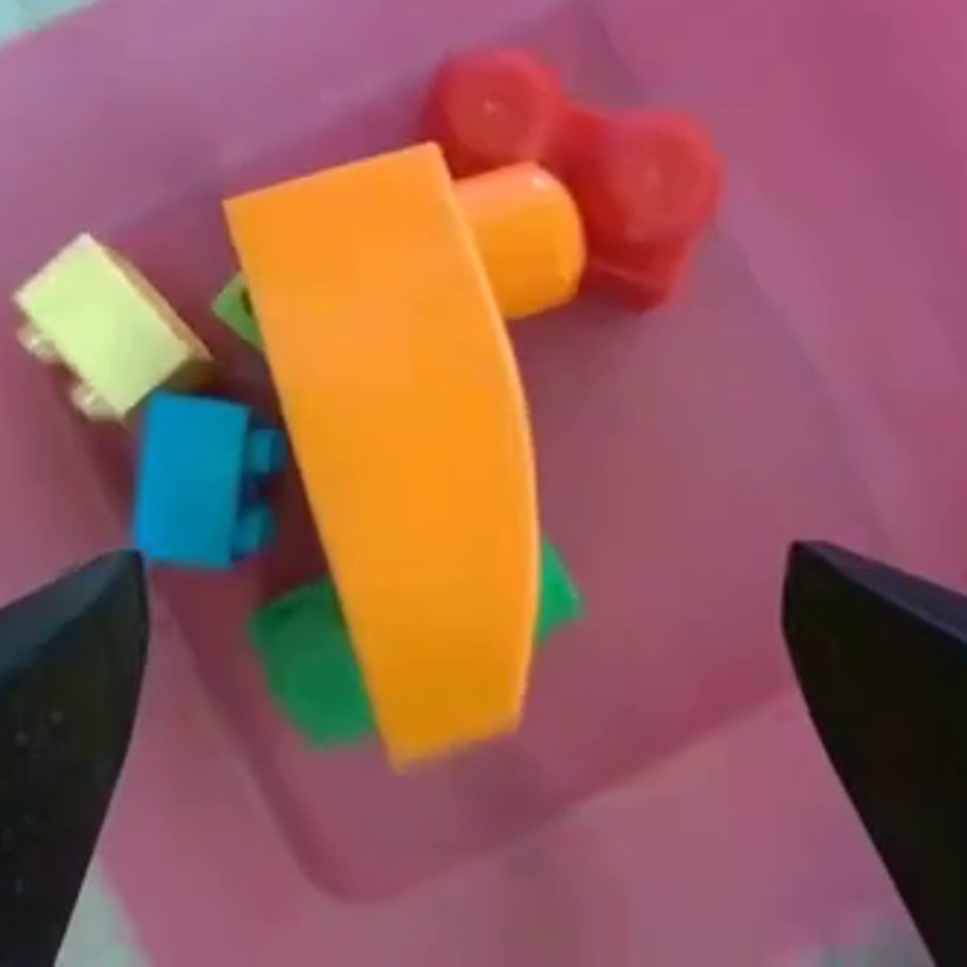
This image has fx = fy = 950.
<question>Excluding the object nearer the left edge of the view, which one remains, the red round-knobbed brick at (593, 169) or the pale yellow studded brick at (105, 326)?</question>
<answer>the red round-knobbed brick</answer>
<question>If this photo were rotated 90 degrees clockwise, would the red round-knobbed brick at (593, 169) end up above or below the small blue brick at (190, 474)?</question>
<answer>below</answer>
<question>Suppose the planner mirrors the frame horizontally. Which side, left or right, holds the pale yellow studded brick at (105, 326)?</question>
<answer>right</answer>
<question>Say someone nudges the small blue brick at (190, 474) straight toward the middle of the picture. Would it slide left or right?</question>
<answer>right</answer>
